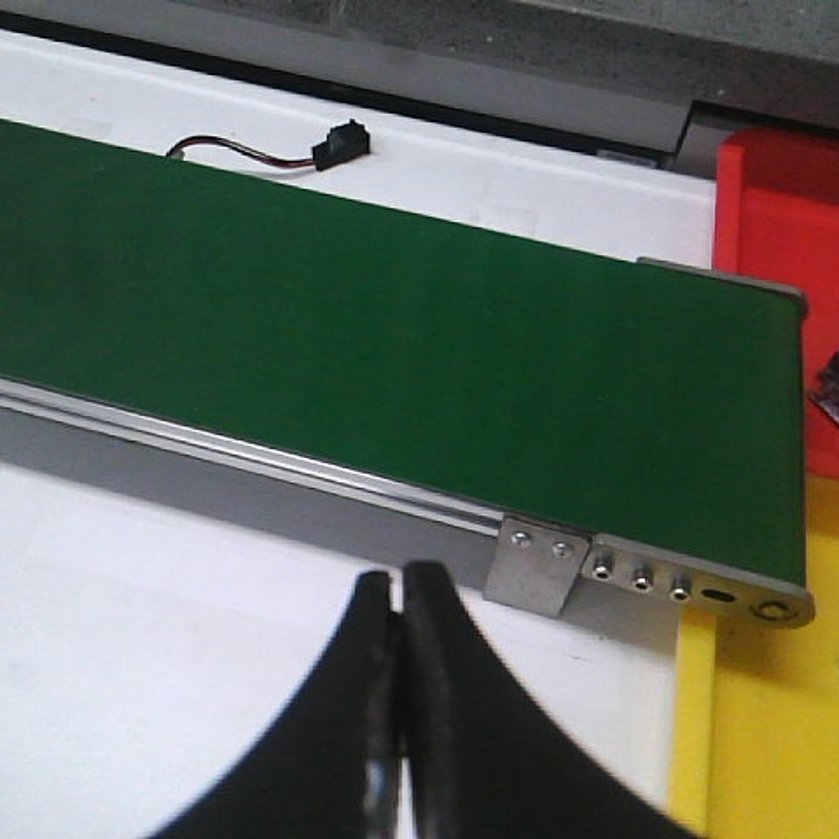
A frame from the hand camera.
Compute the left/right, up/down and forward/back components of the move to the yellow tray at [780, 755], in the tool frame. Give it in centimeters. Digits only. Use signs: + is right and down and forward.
(+14.8, +17.5, +16.4)

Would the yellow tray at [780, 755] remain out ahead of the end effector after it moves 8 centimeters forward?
yes

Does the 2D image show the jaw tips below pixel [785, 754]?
no

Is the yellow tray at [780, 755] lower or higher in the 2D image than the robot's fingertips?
lower

